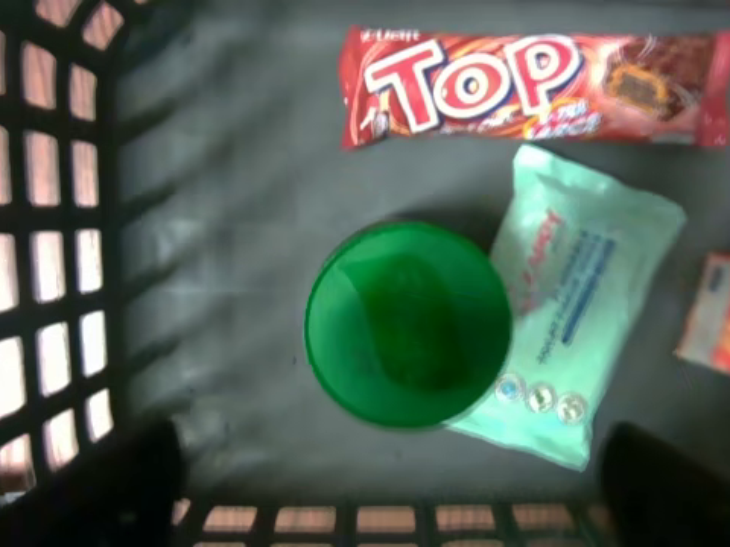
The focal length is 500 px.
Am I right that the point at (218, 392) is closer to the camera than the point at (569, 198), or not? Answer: no
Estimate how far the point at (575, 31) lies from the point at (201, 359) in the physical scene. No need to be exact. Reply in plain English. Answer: The point at (575, 31) lies at a distance from the point at (201, 359) of about 0.23 metres.
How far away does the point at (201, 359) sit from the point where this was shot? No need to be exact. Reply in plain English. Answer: The distance between the lens and the point at (201, 359) is 0.24 metres.
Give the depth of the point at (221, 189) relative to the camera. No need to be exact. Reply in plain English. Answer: In this image, the depth of the point at (221, 189) is roughly 0.23 metres.
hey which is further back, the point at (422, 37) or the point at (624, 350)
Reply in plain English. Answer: Of the pair the point at (422, 37) and the point at (624, 350), the one farther out is the point at (624, 350).
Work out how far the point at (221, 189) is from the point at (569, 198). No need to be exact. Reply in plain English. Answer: As the crow flies, the point at (221, 189) to the point at (569, 198) is 0.15 metres.
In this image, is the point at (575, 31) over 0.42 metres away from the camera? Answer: no
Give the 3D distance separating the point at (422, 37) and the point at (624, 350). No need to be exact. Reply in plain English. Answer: From the point at (422, 37) to the point at (624, 350) it is 0.17 metres.
